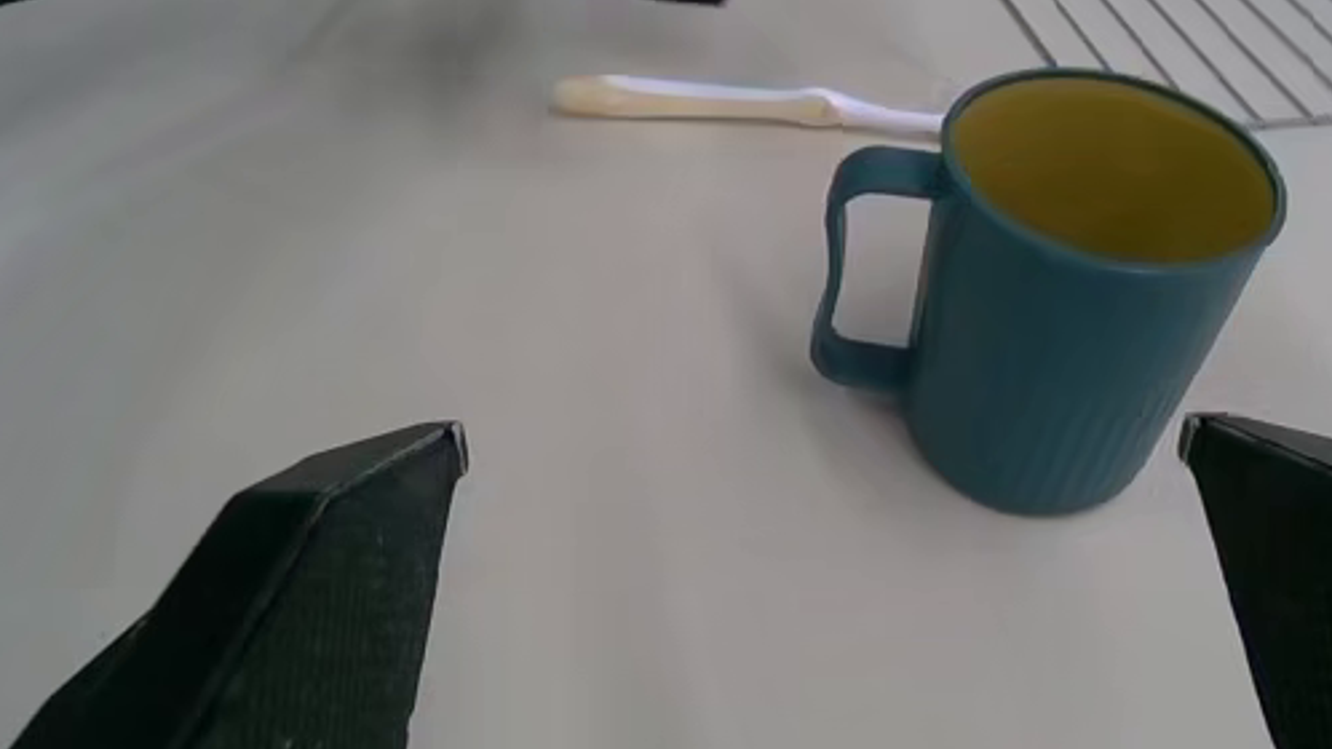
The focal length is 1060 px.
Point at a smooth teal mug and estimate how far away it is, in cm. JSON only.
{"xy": [1063, 333], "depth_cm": 24.3}
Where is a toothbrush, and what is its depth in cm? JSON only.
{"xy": [589, 94], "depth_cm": 41.1}
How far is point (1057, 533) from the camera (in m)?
0.293
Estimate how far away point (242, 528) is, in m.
0.071
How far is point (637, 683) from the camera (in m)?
0.258
